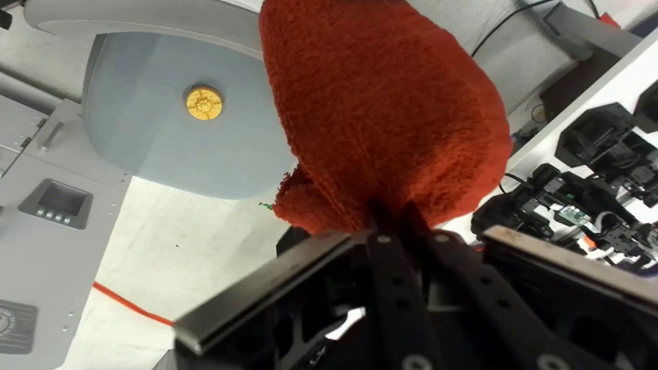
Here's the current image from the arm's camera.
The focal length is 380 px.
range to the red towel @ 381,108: 17.4 centimetres
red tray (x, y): Not in the image
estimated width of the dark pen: Not in view
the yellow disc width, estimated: 7.6 centimetres
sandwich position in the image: No sandwich visible
